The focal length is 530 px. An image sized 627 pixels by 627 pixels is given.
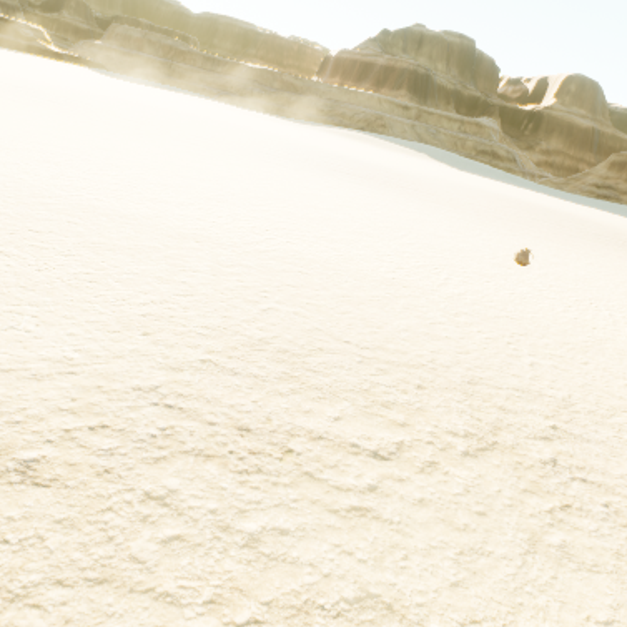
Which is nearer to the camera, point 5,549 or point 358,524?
point 5,549

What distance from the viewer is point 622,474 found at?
17.3 feet

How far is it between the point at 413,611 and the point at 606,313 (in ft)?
33.3

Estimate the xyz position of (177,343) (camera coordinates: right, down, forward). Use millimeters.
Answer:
(-1369, 266, 5421)

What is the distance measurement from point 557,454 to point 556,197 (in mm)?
67235

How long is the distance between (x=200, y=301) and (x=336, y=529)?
361 centimetres

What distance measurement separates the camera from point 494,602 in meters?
3.46

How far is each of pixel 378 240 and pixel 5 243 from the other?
26.9ft

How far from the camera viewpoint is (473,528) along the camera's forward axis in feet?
13.2

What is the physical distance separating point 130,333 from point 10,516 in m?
2.45

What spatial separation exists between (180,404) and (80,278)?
107 inches

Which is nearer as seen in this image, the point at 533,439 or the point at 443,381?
the point at 533,439

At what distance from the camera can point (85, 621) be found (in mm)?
2703

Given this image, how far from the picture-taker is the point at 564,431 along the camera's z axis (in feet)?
19.1

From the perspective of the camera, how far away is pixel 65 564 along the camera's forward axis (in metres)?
2.93

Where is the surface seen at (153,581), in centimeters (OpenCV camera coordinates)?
(-84, 137, 298)

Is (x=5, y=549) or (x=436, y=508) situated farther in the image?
(x=436, y=508)

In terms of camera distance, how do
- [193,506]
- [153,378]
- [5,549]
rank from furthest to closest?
1. [153,378]
2. [193,506]
3. [5,549]

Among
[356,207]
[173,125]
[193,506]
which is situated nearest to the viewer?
[193,506]

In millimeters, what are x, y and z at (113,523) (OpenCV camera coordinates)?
(-1154, 1183, 3249)

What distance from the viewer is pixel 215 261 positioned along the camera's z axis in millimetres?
8106

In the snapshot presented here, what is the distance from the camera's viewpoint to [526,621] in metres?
3.40

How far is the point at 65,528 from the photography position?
3133mm
